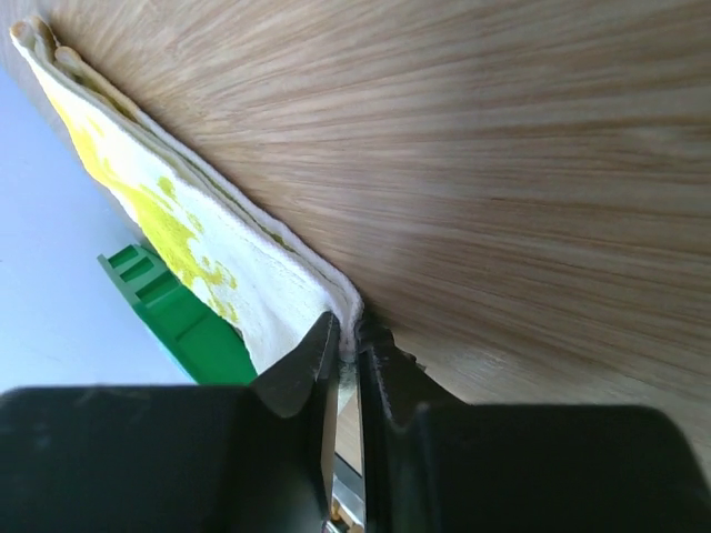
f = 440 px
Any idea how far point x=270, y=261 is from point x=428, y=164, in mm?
90 mm
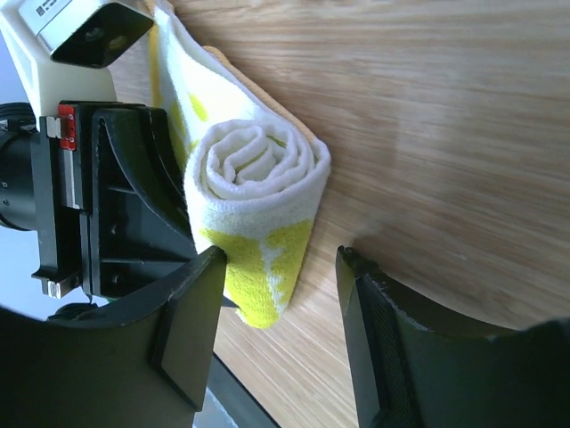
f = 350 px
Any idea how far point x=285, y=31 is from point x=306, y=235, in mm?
79 mm
